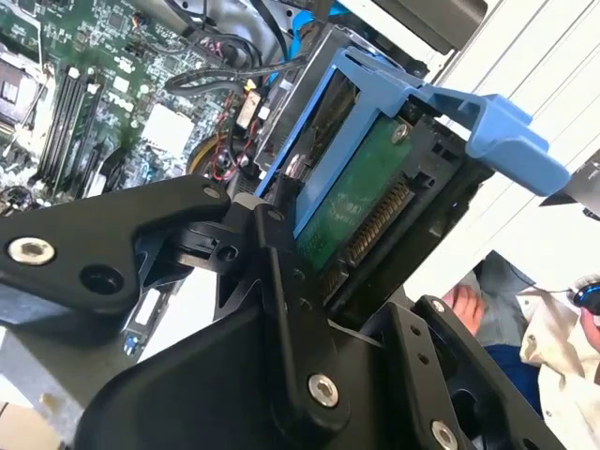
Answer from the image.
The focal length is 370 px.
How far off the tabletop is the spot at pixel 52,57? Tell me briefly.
Its height is 0.0 cm.
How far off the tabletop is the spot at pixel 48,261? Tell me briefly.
Its height is 35.5 cm.
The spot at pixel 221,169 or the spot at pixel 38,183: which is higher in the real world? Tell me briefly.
It's the spot at pixel 221,169.
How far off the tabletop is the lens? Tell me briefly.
It's 40.7 cm up.
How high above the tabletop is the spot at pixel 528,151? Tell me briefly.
Its height is 33.5 cm.
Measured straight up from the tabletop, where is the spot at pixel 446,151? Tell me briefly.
It's 32.1 cm up.
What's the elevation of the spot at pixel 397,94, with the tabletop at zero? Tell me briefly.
It's 29.6 cm up.
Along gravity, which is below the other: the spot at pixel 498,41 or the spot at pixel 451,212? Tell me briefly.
It's the spot at pixel 498,41.
